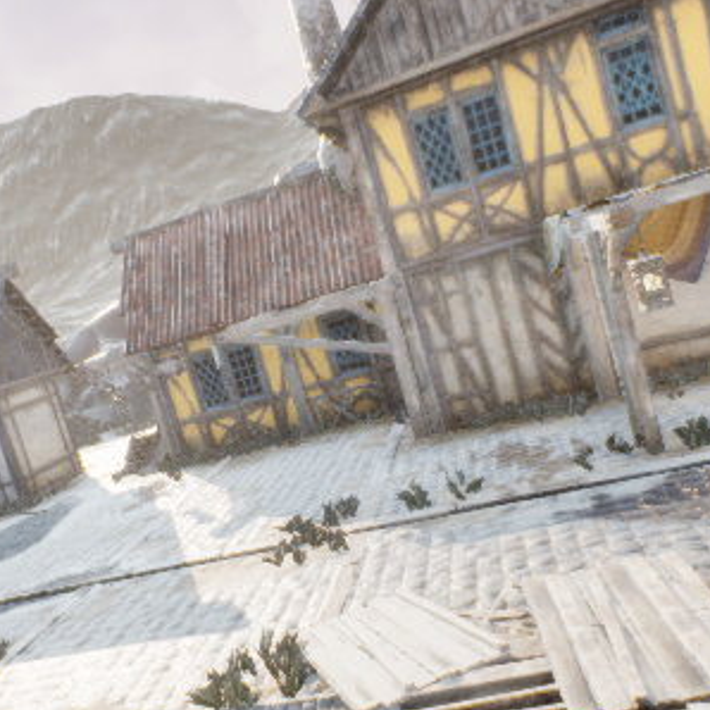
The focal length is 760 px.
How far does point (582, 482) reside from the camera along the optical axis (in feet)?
30.7

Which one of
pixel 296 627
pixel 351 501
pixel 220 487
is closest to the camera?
pixel 296 627

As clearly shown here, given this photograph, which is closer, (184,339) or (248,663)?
(248,663)

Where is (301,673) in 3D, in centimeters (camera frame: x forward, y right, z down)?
(618, -47, 265)

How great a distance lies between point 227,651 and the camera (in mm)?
7240

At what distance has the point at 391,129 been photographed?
13.3 metres

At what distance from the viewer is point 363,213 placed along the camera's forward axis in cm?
1766

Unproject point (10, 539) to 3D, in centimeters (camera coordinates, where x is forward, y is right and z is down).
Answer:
(1489, -723, 388)

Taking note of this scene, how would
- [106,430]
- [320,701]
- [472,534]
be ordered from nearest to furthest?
[320,701] → [472,534] → [106,430]

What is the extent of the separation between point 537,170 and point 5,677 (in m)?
10.8

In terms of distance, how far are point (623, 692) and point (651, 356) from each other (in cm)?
927

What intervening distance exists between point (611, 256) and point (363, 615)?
195 inches

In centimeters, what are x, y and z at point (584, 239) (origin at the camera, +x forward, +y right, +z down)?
(1023, 279, -141)

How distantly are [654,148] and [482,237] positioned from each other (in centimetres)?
281

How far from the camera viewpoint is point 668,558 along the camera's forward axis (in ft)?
20.9

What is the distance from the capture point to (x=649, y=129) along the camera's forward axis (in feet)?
42.1

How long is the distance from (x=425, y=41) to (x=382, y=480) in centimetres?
705

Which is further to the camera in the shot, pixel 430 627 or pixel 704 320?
pixel 704 320

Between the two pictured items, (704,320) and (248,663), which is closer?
(248,663)

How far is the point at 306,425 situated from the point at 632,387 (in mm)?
8646

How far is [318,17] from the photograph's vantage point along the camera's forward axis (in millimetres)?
17913

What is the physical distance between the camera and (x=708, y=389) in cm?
1221

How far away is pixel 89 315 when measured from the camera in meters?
70.9
